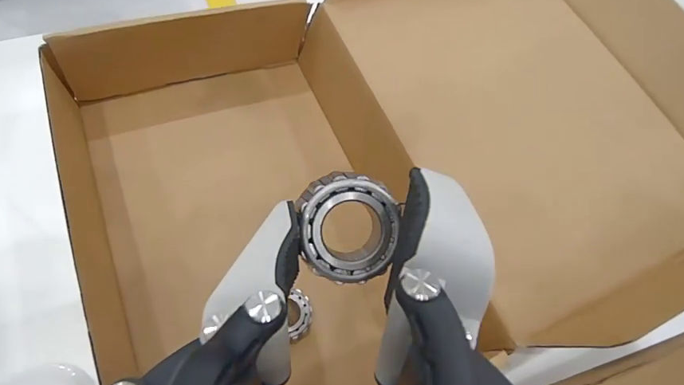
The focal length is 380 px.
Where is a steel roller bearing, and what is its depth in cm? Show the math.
Position in the image: (332, 190)
Opposite edges: (347, 172), (347, 282)
Span in pixels = 282 − 172 = 110 px
Real span ≈ 3.7 cm
Depth = focal length × real span ÷ span in pixels = 380 × 3.7 ÷ 110 = 12.8 cm
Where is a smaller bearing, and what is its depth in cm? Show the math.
Position in the image: (304, 319)
Opposite edges: (300, 290), (300, 339)
Span in pixels = 339 − 290 = 49 px
Real span ≈ 3.2 cm
Depth = focal length × real span ÷ span in pixels = 380 × 3.2 ÷ 49 = 24.8 cm
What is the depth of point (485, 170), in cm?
26.2
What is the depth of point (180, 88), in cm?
33.8
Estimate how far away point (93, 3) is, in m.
1.211
